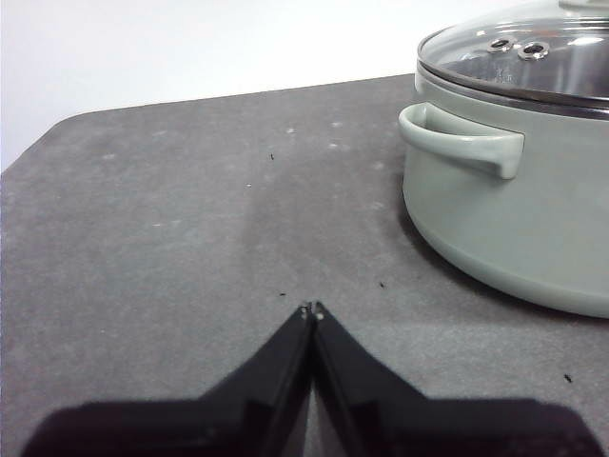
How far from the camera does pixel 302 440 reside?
11.5 centimetres

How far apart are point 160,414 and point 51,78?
797 millimetres

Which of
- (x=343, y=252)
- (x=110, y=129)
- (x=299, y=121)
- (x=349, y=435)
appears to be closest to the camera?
(x=349, y=435)

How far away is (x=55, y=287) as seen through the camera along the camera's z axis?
13.56 inches

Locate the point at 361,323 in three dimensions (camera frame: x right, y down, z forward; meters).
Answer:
(0.033, 0.062, 0.285)

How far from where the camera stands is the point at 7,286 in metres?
0.35

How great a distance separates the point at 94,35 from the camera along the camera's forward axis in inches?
26.55

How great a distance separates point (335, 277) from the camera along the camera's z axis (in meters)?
0.33

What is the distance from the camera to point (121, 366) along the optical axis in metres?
0.27

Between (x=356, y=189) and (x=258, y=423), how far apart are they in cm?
38.0

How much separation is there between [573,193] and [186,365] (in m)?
0.24

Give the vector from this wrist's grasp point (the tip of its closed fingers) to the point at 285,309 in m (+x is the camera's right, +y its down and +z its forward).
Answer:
(-0.018, 0.030, 0.168)

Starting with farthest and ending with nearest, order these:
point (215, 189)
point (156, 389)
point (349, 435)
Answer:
point (215, 189) → point (156, 389) → point (349, 435)

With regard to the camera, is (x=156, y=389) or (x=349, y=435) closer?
(x=349, y=435)

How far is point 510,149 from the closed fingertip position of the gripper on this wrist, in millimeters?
147

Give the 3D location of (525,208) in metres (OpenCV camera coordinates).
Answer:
(0.114, -0.011, 0.231)

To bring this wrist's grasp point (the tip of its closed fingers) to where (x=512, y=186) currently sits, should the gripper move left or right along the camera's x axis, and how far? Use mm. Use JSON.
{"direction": "right", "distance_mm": 106}

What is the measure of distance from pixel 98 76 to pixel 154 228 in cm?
43.6

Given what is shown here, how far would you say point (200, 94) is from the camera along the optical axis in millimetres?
745

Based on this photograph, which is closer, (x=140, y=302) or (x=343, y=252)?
(x=140, y=302)

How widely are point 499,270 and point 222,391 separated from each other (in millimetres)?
221

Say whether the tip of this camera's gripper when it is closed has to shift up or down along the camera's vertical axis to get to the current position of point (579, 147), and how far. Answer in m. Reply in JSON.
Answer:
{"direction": "up", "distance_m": 0.065}

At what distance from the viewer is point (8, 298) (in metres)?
0.34

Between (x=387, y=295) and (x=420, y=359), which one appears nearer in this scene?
(x=420, y=359)

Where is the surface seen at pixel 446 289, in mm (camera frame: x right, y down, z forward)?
(95, 43, 303)

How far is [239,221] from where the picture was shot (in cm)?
40.4

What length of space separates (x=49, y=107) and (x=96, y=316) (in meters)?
0.56
